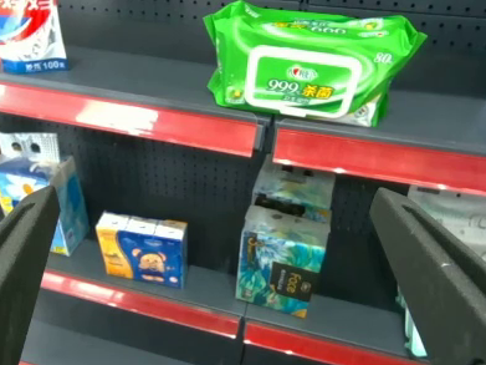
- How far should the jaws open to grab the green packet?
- 4.3 inches
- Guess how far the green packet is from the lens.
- 16.6 inches
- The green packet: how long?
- 7.4 inches
